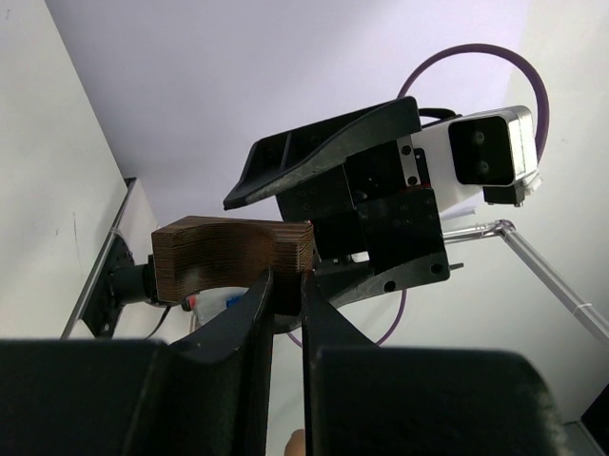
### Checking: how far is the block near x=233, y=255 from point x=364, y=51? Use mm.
~678 mm

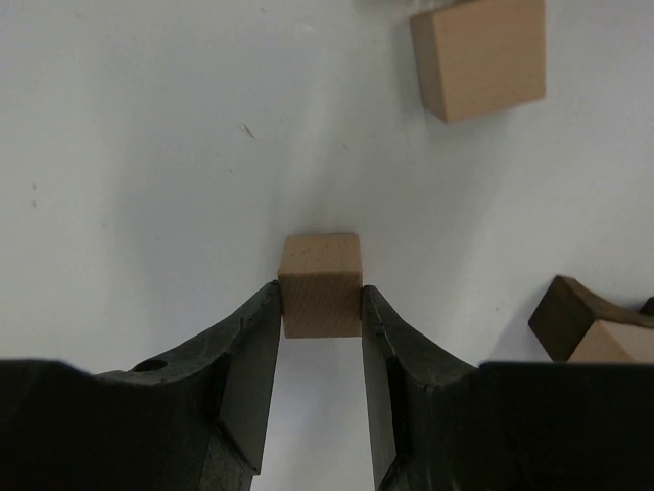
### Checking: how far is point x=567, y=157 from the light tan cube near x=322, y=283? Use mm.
~105 mm

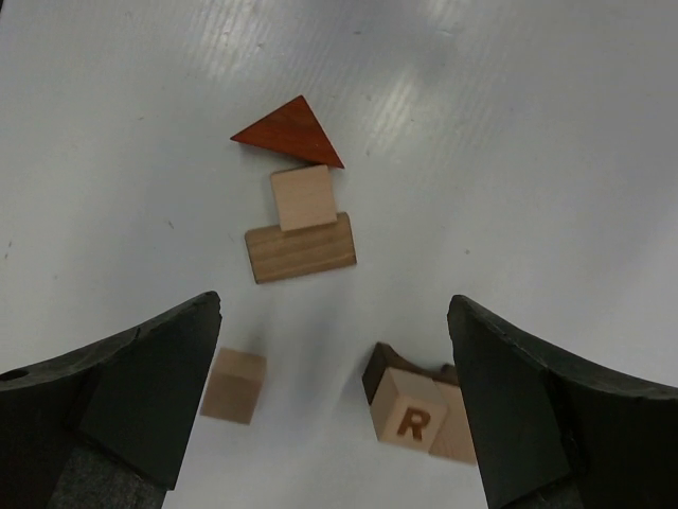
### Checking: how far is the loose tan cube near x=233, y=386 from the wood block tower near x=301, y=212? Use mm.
~107 mm

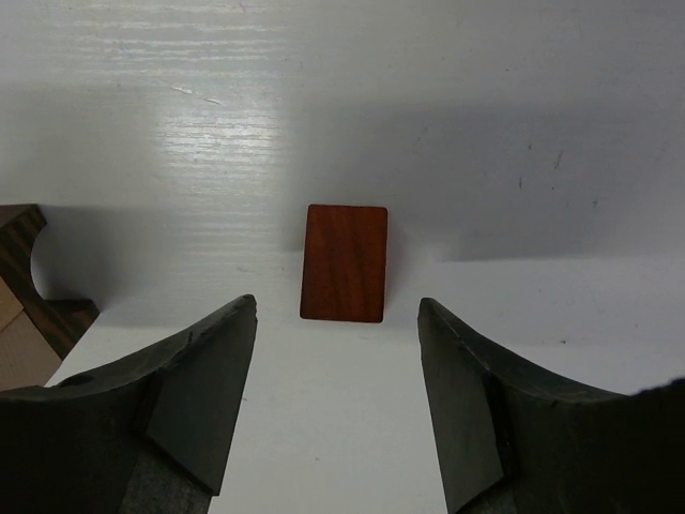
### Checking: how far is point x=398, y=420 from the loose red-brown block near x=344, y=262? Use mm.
~126 mm

